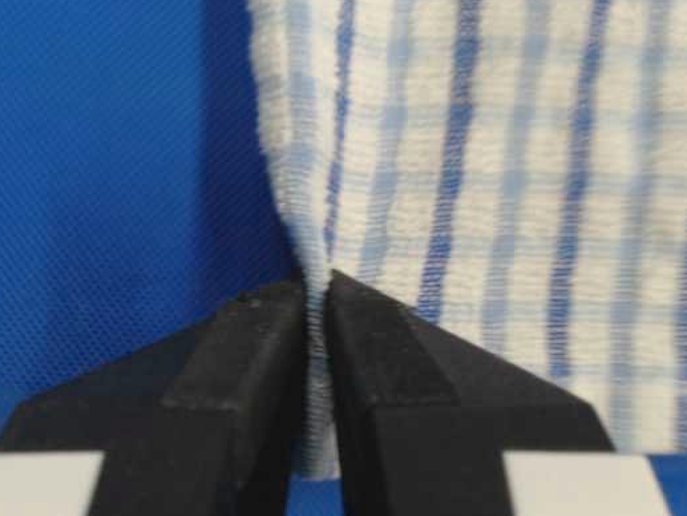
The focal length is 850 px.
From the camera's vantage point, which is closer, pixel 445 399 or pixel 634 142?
pixel 445 399

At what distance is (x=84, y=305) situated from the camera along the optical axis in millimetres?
168

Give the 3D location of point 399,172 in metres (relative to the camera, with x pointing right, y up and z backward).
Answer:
(0.011, 0.017, -0.168)

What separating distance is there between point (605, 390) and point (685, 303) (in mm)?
25

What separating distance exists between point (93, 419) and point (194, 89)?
0.316ft

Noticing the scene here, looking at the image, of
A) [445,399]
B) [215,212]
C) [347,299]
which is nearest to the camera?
[445,399]

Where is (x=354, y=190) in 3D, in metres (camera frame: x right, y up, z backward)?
(0.002, 0.013, -0.165)

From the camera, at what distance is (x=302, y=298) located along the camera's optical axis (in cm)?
13.9

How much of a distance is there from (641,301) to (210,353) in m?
0.10

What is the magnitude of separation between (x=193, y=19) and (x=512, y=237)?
0.08m

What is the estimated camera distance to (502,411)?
0.297 ft

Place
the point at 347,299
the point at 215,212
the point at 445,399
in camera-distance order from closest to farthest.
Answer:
1. the point at 445,399
2. the point at 347,299
3. the point at 215,212

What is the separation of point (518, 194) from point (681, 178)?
35 mm

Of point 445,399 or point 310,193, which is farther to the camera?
point 310,193

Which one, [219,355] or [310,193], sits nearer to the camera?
[219,355]

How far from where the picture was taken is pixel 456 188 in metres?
0.17

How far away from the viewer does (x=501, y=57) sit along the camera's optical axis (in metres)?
0.17

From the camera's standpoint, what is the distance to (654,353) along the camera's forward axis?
0.18 meters

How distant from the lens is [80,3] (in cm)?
16.7

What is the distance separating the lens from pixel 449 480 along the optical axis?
0.08 meters

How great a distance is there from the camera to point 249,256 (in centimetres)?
17.1

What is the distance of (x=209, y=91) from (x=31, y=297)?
0.06 meters

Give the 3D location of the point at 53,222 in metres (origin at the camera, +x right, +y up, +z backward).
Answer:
(-0.058, 0.007, -0.168)
